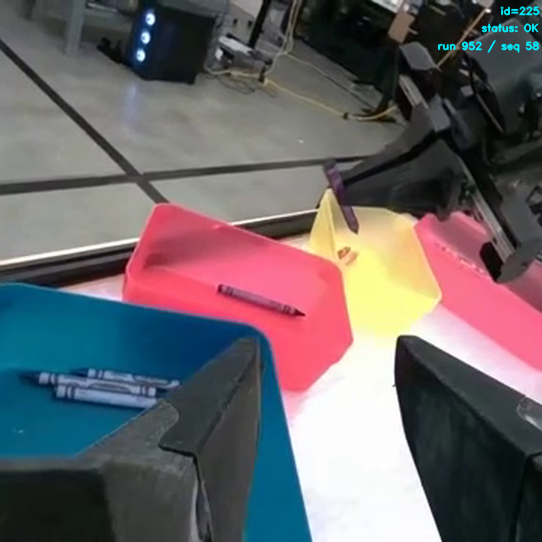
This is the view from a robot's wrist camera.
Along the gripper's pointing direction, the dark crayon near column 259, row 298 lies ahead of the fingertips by 35cm.
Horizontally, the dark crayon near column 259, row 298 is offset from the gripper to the left.
